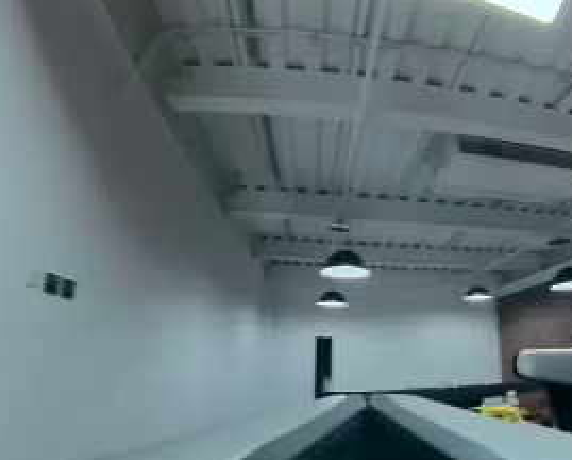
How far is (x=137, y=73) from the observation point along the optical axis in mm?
2583

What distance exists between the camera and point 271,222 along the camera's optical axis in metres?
5.191

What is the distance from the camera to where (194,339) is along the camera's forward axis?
363.8 centimetres

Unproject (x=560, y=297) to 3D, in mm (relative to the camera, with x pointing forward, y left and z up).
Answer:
(4215, -4711, -1205)

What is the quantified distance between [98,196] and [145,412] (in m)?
1.868

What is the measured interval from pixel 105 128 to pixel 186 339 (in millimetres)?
2239

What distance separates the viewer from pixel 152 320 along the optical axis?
2.948m

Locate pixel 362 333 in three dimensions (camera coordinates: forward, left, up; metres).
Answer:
(4.951, -1.194, -1.689)

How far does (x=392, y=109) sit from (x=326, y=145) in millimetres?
1124

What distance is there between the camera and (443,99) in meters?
2.702

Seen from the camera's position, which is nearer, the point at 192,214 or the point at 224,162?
the point at 192,214

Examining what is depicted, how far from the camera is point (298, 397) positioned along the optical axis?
15.913 feet

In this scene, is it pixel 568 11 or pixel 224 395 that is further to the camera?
pixel 224 395

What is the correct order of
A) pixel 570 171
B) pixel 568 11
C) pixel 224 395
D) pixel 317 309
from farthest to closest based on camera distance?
pixel 317 309, pixel 224 395, pixel 570 171, pixel 568 11

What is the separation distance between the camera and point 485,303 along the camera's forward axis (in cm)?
471.4

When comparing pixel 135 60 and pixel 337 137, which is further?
pixel 337 137

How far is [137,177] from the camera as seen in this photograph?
280.0 cm

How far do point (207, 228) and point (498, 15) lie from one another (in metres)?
3.794

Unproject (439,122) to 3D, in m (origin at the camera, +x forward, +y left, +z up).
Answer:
(2.687, -1.395, 1.034)

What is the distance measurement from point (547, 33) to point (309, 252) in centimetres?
445.7

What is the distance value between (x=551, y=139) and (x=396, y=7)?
2045 mm

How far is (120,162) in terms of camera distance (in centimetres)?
258.1

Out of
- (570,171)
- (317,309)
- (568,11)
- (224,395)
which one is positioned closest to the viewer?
(568,11)
